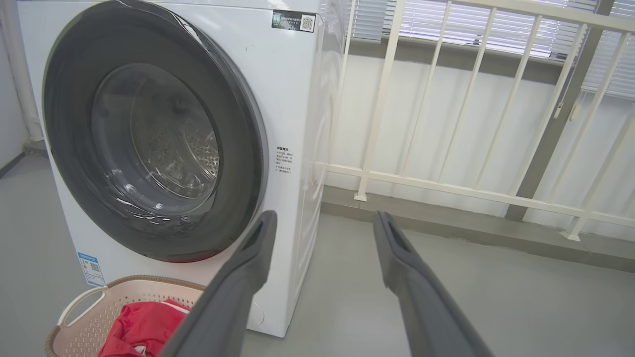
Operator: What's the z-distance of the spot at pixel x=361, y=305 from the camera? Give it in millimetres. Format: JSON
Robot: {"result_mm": 724}
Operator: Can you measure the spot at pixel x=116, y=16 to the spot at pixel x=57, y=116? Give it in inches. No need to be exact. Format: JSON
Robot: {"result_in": 10}
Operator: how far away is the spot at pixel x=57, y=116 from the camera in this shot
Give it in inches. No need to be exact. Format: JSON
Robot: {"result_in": 18}
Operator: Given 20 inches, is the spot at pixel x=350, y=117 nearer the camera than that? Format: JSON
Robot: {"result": false}
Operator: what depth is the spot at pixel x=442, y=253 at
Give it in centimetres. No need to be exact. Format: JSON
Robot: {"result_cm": 105}
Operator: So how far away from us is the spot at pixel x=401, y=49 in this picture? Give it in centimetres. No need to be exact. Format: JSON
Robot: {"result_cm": 112}
